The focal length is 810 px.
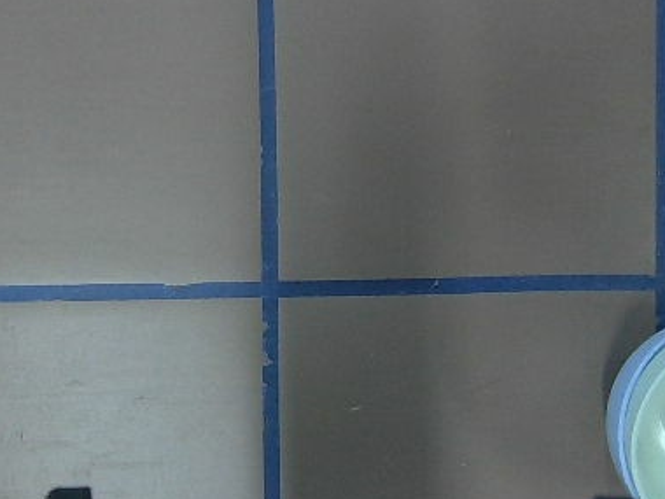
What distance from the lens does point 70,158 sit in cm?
47.8

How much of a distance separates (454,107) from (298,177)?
4.08 inches

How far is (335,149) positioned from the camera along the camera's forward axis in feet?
1.627

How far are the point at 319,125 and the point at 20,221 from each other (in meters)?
0.191

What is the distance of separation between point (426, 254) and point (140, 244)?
174 mm

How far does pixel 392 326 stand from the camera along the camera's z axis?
0.504 metres

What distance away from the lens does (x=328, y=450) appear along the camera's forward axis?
0.503 meters

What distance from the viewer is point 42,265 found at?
479mm

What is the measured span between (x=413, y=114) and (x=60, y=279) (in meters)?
0.237

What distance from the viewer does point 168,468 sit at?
19.36 inches

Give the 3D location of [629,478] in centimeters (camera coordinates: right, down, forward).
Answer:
(16.0, 12.5, 46.1)

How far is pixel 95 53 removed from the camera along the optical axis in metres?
0.478

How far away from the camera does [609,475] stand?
52.4 cm

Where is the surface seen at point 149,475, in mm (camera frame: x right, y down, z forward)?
(-112, 139, 491)

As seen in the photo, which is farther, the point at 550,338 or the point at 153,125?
the point at 550,338

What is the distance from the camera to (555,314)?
1.691 ft

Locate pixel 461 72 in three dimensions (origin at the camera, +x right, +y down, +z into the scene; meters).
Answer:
(0.077, -0.107, 0.502)

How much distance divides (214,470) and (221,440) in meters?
0.019

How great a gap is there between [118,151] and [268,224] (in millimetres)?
102
